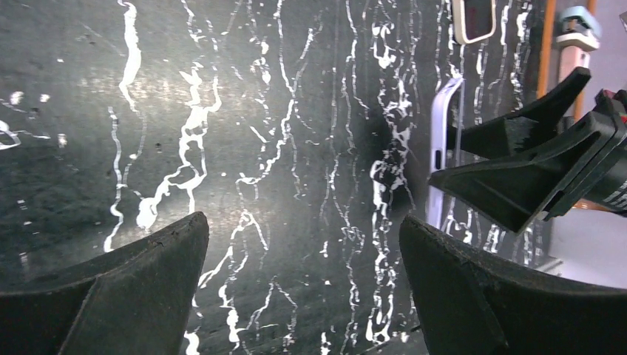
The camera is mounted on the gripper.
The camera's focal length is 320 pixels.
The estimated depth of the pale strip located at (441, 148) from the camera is 267 mm.
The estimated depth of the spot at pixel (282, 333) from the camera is 288 mm.
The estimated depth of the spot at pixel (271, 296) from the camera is 275 mm.
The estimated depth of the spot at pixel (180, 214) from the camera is 223 mm.
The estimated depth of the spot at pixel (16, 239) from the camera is 174 mm.
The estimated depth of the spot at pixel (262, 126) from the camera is 250 mm.
